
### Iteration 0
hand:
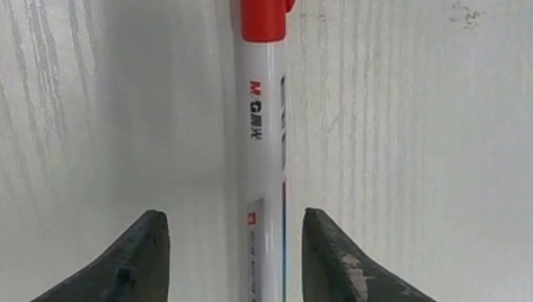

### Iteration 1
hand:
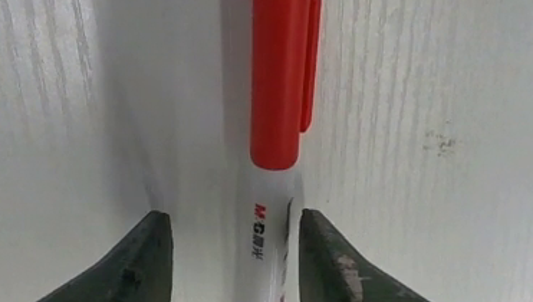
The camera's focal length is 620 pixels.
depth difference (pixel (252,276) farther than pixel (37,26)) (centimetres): 3.5
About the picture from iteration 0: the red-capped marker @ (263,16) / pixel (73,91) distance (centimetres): 5.1
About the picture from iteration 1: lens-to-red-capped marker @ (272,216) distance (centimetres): 15.5
